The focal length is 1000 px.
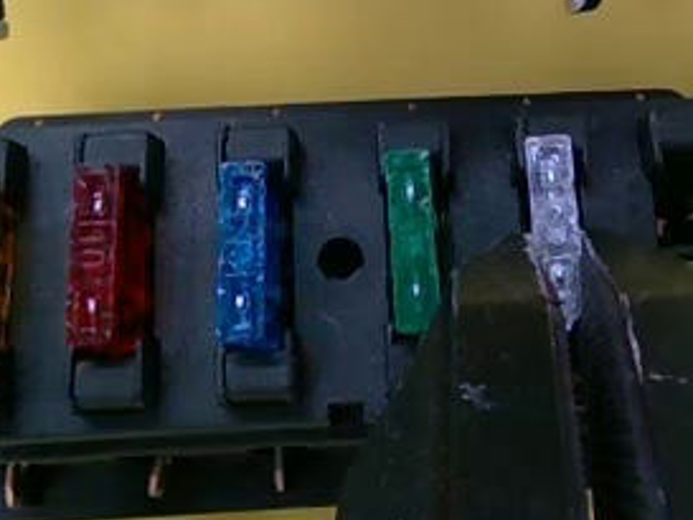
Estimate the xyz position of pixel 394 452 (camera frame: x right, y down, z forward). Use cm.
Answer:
(0.3, 1.3, 6.8)

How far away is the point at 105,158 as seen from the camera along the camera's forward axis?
110mm

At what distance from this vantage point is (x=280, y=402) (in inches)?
4.13

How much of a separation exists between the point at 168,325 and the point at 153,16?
5.5 cm

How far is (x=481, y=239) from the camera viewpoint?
0.350ft

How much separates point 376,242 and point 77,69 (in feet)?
0.20

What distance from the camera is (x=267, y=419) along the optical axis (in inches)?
4.17

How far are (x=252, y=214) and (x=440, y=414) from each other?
0.135ft

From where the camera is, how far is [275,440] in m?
0.11

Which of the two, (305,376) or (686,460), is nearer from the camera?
(686,460)

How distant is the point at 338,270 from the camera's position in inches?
4.32

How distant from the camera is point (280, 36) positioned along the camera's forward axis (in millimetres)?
142

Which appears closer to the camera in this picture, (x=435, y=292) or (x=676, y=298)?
(x=676, y=298)

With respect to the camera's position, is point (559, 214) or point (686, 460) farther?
point (559, 214)

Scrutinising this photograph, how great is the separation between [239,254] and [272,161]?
11mm

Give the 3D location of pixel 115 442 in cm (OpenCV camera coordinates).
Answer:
(-2.4, 1.9, 10.9)

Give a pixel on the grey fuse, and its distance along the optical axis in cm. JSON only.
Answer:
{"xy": [549, 199], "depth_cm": 10.4}

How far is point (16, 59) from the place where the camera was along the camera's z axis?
0.14 meters
